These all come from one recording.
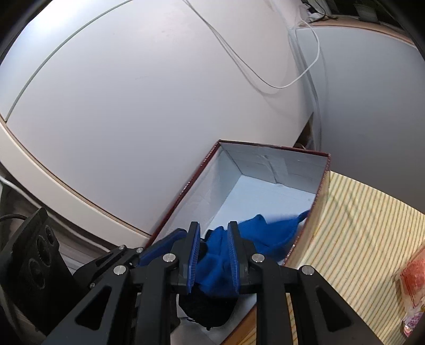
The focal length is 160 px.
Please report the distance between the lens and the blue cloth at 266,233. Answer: Roughly 212 mm.
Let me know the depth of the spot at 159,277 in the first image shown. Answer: Roughly 63 mm.
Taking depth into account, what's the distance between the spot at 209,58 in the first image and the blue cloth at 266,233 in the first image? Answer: Roughly 284 mm.
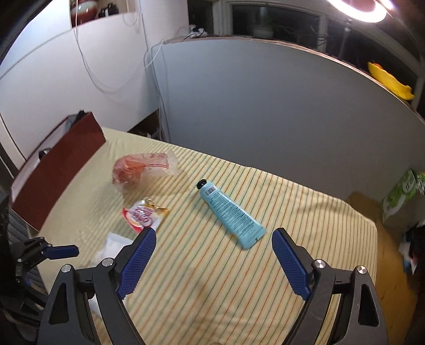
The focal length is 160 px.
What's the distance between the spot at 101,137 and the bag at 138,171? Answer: Roughly 246 mm.
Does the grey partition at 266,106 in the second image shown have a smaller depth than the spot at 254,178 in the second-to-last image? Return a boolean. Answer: False
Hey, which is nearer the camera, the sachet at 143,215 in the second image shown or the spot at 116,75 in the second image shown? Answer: The sachet at 143,215 in the second image shown.
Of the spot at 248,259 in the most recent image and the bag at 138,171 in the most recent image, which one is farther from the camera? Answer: The bag at 138,171 in the most recent image.
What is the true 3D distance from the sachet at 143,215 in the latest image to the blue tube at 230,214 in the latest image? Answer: Roughly 116 mm.
